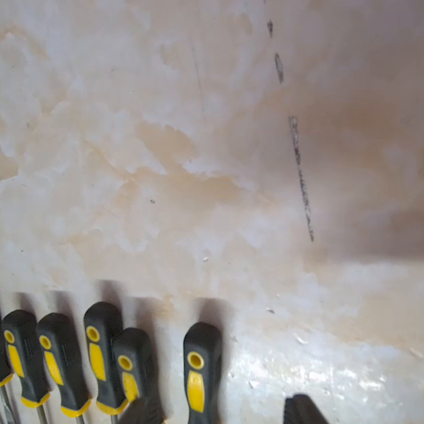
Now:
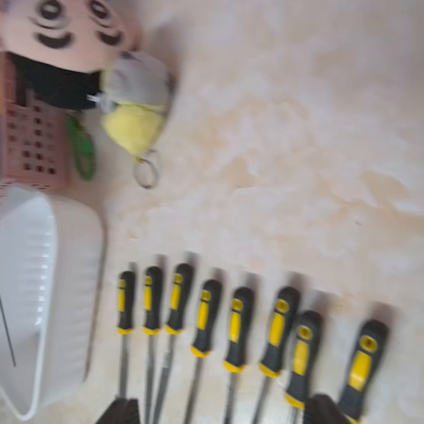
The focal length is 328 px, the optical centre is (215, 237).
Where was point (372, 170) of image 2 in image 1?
[146, 121]
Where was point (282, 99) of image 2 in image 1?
[4, 29]
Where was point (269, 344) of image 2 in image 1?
[98, 379]
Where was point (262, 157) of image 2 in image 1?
[12, 128]
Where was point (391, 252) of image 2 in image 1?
[197, 232]
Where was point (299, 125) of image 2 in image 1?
[39, 68]
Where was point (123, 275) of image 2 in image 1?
out of view
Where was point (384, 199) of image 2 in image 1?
[171, 160]
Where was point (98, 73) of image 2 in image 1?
out of view
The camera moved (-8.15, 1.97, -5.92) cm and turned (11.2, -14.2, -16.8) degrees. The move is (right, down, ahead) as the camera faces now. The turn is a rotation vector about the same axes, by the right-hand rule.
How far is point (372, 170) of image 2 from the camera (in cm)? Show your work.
In image 1: (146, 121)
Lens distortion: small, but non-square pixels can throw off triangulation
Depth by eye ≈ 20.5 cm
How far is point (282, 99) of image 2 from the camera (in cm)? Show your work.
In image 1: (4, 29)
Lens distortion: small, but non-square pixels can throw off triangulation
Depth by eye ≈ 24.5 cm
